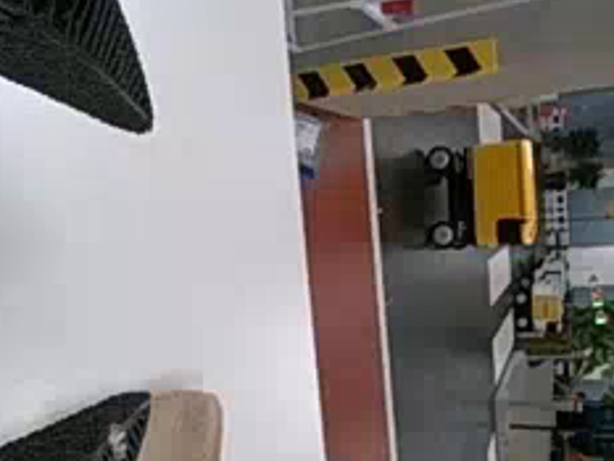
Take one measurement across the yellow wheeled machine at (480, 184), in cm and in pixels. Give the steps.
Physical span ≈ 70.0 cm
Edges: (479, 147), (483, 247)
Span in pixels = √((483 - 479)² + (247 - 147)²) = 100 px
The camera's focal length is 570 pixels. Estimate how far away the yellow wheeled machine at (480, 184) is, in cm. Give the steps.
Depth = focal length · physical span / span in pixels = 570 · 70.0 / 100 = 399.0 cm
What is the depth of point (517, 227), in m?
3.92
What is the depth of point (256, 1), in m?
0.49
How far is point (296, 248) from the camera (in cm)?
53.1
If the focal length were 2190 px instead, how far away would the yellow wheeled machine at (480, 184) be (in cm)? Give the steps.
Depth = focal length · physical span / span in pixels = 2190 · 70.0 / 100 = 1533.0 cm
